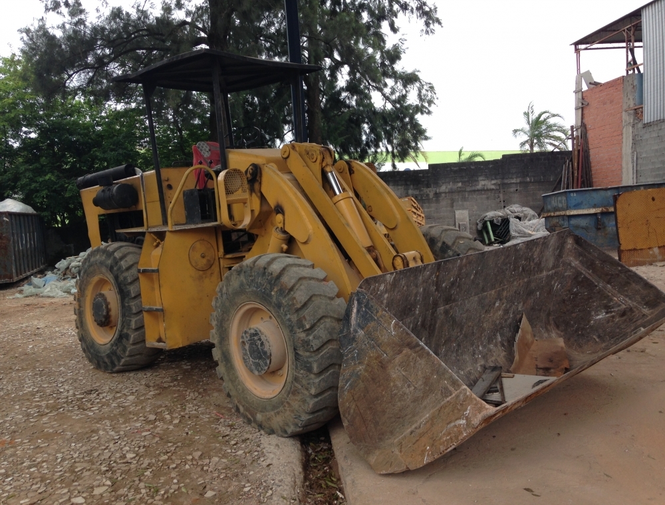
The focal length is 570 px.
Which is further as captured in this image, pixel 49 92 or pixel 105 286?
pixel 49 92

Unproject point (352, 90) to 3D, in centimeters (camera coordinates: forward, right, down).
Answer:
(1492, 53, -422)

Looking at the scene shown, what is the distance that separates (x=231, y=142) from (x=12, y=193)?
573 inches

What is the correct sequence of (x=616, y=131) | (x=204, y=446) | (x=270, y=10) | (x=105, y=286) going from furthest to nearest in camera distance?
1. (x=616, y=131)
2. (x=270, y=10)
3. (x=105, y=286)
4. (x=204, y=446)

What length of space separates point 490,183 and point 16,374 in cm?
1474

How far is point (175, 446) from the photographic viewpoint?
12.3ft

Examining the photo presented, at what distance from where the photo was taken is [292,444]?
11.9 ft

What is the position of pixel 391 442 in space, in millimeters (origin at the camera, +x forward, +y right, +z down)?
(2951, 304, 980)

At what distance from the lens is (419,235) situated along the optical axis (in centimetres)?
471

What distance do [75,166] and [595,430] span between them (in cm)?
1741

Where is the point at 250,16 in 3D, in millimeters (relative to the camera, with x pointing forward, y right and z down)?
(11828, -1701, -4877)

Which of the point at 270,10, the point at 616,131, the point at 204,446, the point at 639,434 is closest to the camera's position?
the point at 639,434

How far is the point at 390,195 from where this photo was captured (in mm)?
4859

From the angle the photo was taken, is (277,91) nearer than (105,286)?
No

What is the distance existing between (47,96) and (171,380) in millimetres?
10600

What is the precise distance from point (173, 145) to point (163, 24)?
271 cm

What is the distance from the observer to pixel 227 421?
4.12 meters

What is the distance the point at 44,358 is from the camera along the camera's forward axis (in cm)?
643

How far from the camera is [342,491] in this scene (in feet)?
10.5

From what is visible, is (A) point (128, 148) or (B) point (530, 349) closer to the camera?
(B) point (530, 349)

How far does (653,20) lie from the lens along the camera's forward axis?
14359 mm

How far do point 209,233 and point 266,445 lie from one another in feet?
6.63

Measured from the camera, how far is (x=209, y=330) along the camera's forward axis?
5004 millimetres
